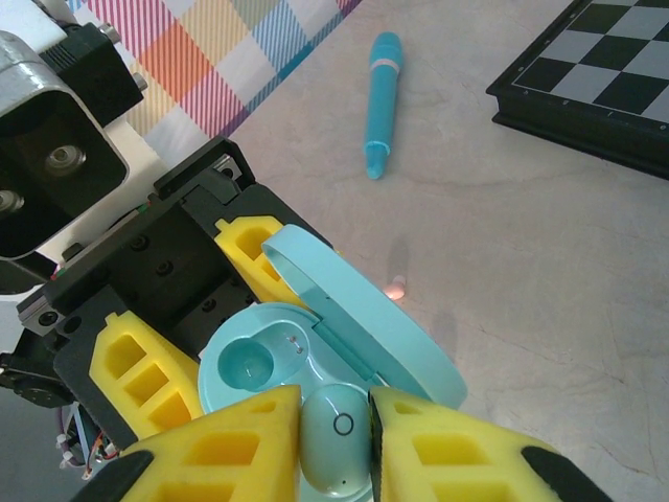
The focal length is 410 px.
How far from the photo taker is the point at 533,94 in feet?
1.267

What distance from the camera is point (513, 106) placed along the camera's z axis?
1.337ft

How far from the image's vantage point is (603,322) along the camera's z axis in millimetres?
299

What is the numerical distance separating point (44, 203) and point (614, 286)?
1.168ft

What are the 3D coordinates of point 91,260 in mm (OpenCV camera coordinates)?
(-78, 3, 133)

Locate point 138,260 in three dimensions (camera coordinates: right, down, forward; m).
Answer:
(-0.066, 0.003, 0.141)

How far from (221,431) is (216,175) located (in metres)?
0.097

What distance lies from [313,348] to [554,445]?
0.819 feet

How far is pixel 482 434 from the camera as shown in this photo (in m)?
0.067

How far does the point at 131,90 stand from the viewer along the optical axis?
0.116 m

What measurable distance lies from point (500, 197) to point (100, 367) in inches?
14.58

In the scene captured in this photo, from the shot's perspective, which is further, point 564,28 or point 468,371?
point 564,28

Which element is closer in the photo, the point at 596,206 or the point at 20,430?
the point at 596,206

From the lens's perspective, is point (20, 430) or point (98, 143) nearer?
point (98, 143)

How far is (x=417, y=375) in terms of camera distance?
8.0cm

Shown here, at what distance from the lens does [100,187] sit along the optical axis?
114 millimetres

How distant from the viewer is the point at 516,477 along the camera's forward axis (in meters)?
0.056

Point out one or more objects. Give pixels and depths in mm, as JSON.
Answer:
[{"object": "pink earbud", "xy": [394, 289], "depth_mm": 387}, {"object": "pale blue earbud", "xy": [337, 433], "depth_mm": 80}]
